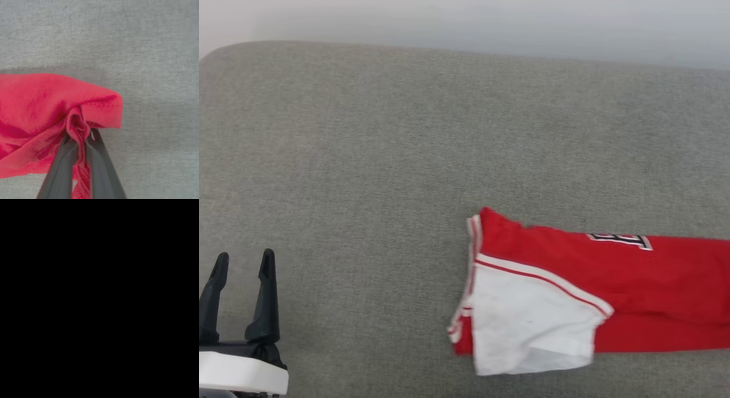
I'm checking: the spot at pixel [172, 179] further than 4 inches from the camera? Answer in JSON. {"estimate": true}
Find the real distance, not the image one, between the spot at pixel [125, 133] and the spot at pixel [195, 43]. [inches] Round it. Answer in JSON. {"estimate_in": 4}
Measure the spot at pixel [122, 163] to the spot at pixel [143, 67], straight line. [inches] Round it. Answer in JSON. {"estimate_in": 4}
Camera distance of the spot at pixel [143, 67] (inches)? Round it. Answer in JSON. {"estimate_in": 6}
what depth is the spot at pixel [125, 133] at
[inches] Round it. Answer in JSON. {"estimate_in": 6}
Quick one: depth of the spot at pixel [192, 67] (inches)? Round it. Answer in JSON. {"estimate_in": 6}
How far away does the spot at pixel [195, 43] sit from the point where this was shot (inches)? Round it. Answer in JSON. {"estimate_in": 6}
